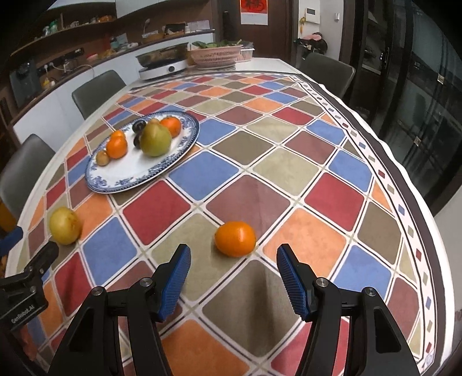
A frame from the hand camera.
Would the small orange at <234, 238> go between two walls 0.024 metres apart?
No.
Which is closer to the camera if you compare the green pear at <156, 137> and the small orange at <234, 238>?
The small orange.
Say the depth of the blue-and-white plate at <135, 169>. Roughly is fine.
Approximately 0.23 metres.
